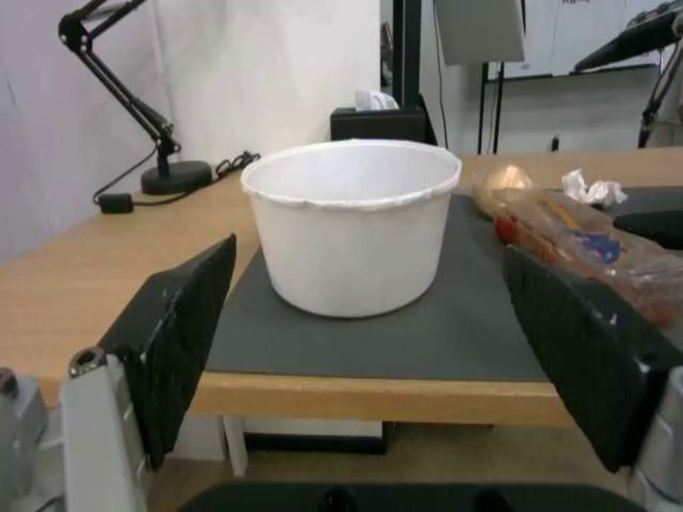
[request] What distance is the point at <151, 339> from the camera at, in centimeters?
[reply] The camera is 7.8 centimeters from the point at <151, 339>.
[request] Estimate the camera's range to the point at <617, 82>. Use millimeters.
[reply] Roughly 2747 millimeters.
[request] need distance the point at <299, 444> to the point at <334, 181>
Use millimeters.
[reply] I'd say 941 millimeters.
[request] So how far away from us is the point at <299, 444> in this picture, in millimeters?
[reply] It's about 1198 millimeters away.
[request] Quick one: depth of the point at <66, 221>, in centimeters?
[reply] It's 95.0 centimeters away.
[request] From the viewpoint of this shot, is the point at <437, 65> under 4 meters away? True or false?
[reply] true
